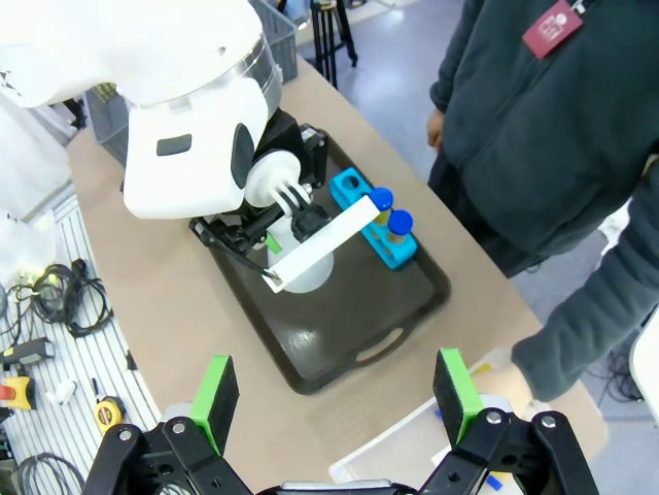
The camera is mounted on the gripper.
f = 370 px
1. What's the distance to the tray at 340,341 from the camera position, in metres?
0.556 metres
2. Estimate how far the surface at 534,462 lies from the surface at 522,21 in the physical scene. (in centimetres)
48.5 centimetres
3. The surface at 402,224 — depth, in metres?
0.491 metres
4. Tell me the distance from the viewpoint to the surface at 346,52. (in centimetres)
199.0 centimetres
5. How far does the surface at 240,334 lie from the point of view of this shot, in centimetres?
57.3 centimetres
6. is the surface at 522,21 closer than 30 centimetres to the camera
No
